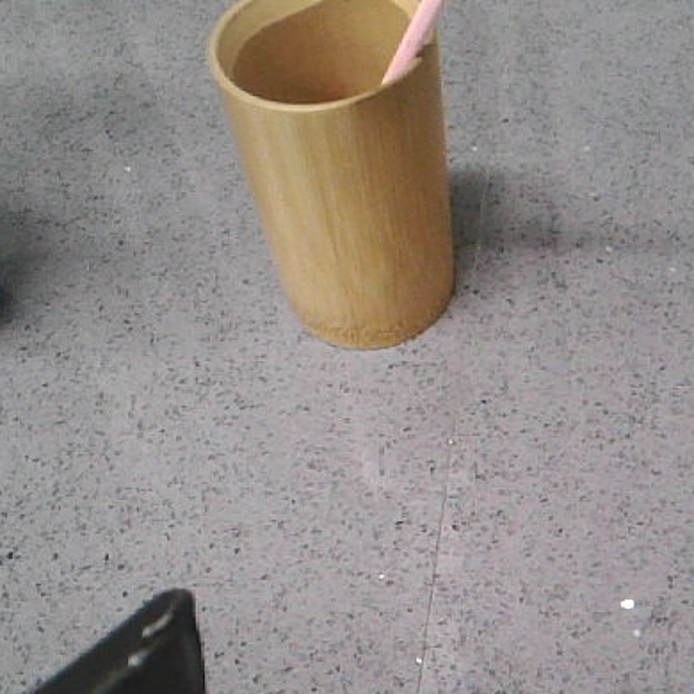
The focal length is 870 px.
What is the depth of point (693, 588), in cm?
32.1
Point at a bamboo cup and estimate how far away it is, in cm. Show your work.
Position in the image: (342, 150)
Edge pixels: (248, 179), (445, 163)
Apparent size = √((445 − 248)² + (179 − 163)²) = 198 px
Actual size ≈ 7.3 cm
Depth = focal length × actual size / apparent size = 870 × 7.3 / 198 = 32.1 cm
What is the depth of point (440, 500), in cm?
34.7
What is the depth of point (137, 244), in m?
0.438
